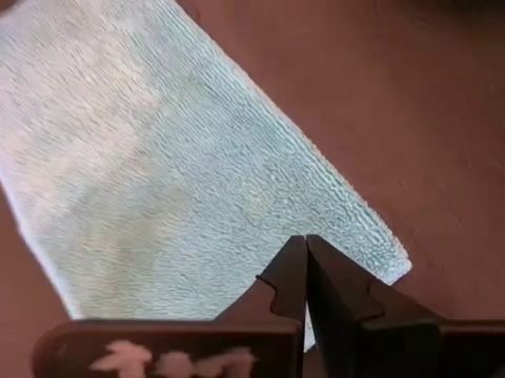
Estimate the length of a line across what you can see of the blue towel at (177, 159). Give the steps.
Real span ~ 15.5 cm
Edge pixels: (31, 248), (270, 103)
Span in the image = sqrt((270 - 31)**2 + (248 - 103)**2) = 280 px
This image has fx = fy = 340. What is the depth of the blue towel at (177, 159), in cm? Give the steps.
Distance = focal length * real span / span in the image = 340 * 15.5 / 280 = 18.8 cm
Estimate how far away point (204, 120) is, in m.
0.188
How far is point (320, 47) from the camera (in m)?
0.193
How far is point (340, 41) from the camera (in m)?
0.192
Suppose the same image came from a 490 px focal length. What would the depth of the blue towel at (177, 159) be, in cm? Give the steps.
Distance = focal length * real span / span in the image = 490 * 15.5 / 280 = 27.1 cm
